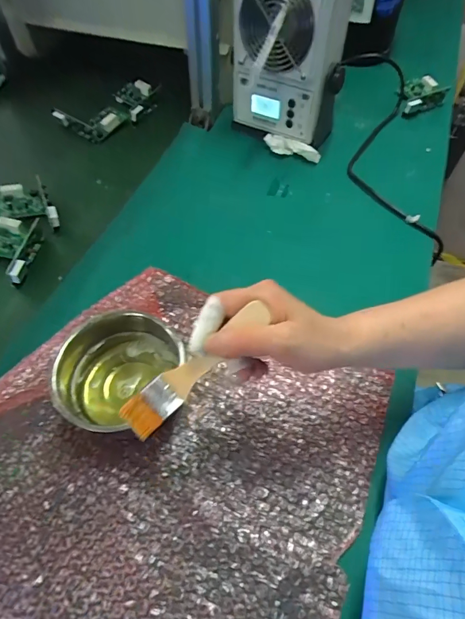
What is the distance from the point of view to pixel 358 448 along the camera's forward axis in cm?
38.3

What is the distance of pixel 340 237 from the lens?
0.643 metres

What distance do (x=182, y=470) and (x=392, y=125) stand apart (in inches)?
26.55

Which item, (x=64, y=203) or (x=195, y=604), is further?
(x=64, y=203)

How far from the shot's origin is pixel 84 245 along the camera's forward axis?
0.590 metres

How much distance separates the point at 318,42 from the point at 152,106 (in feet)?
1.093

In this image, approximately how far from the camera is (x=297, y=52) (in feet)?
1.768

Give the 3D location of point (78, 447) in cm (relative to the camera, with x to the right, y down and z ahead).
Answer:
(-15.6, 14.0, 38.6)

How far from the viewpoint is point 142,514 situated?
0.351 m

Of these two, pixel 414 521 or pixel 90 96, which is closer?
pixel 414 521

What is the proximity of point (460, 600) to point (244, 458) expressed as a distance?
0.222m

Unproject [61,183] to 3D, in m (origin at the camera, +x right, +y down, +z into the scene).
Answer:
(-0.286, -0.211, 0.636)

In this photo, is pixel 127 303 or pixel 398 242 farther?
pixel 398 242

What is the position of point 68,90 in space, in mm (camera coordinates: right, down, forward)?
(-301, -403, 699)

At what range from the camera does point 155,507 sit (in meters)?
0.355

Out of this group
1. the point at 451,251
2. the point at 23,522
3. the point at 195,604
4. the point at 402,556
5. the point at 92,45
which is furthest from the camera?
the point at 451,251

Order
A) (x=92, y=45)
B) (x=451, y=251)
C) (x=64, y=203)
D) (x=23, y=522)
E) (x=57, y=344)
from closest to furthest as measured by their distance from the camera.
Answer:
(x=23, y=522) → (x=57, y=344) → (x=64, y=203) → (x=92, y=45) → (x=451, y=251)

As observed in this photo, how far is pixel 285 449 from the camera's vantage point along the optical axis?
0.384 m

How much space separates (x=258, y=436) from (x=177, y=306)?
0.597 ft

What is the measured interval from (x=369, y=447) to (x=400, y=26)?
905 mm

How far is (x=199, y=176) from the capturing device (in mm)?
625

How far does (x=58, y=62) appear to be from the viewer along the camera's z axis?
0.682 m

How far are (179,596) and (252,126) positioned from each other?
0.669 meters
